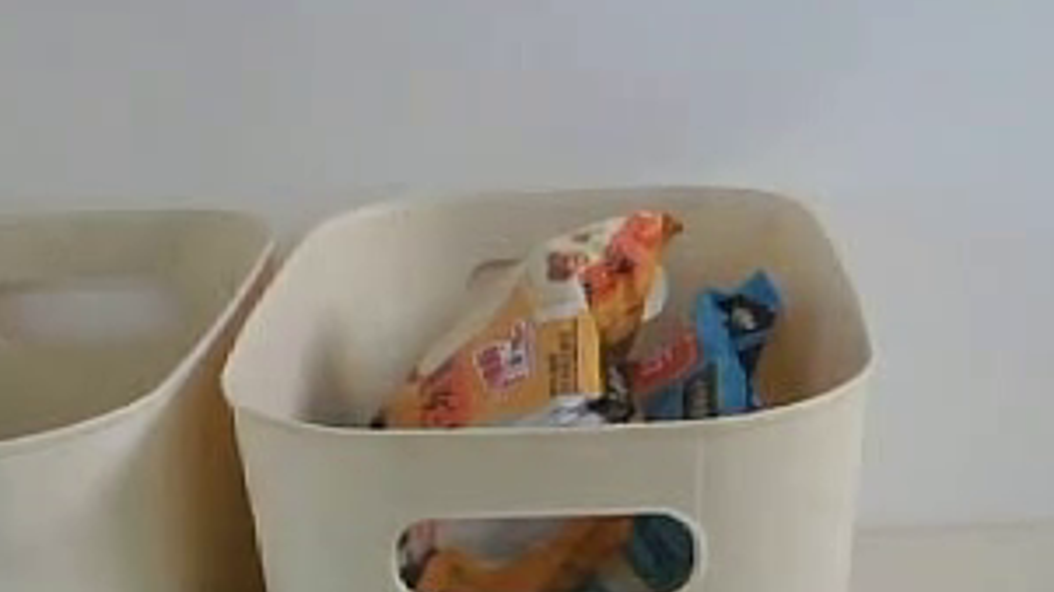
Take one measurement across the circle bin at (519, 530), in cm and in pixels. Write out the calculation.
Physical size ≈ 15.8 cm
Edges: (260, 530), (852, 530)
Apparent size = 852 − 260 = 592 px
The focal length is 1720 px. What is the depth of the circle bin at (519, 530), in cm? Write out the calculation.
Distance from the camera = focal length × physical size ÷ apparent size = 1720 × 15.8 ÷ 592 = 45.9 cm
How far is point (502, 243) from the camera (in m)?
0.636
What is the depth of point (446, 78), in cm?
62.3
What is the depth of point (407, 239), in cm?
63.1
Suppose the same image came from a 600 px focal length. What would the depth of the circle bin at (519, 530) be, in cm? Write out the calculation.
Distance from the camera = focal length × physical size ÷ apparent size = 600 × 15.8 ÷ 592 = 16.0 cm
